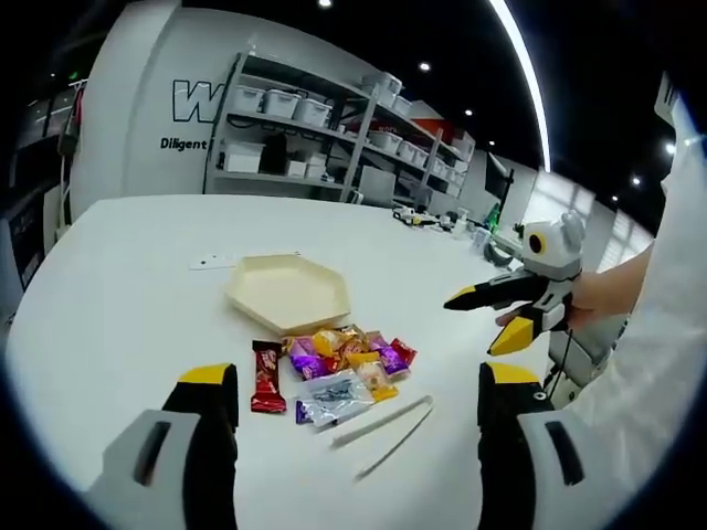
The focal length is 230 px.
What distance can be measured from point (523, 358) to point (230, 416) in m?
0.544

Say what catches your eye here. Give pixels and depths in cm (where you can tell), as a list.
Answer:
- white wall (144, 122)
- snack wrappers (337, 370): 26.3 cm

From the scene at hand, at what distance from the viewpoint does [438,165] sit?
3.454 metres

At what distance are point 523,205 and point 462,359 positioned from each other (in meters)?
5.356

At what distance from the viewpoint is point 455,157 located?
373.7cm

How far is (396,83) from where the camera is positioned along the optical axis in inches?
85.72

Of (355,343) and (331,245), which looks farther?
(331,245)

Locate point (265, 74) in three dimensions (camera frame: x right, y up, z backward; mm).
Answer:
(-937, 1930, -1637)

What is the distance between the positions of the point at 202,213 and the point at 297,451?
28.08 inches

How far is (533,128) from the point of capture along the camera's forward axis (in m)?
2.792

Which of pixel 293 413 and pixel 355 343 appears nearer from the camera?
pixel 293 413

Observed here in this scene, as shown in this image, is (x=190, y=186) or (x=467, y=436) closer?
(x=467, y=436)

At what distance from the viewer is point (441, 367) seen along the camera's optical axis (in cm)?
32.8

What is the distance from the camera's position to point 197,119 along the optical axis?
1621 millimetres

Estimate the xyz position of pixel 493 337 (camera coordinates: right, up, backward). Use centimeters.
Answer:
(30.5, -16.4, -44.3)

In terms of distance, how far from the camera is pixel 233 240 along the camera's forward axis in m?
0.514

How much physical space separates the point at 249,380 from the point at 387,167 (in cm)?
349.2

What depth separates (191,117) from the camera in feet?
5.130
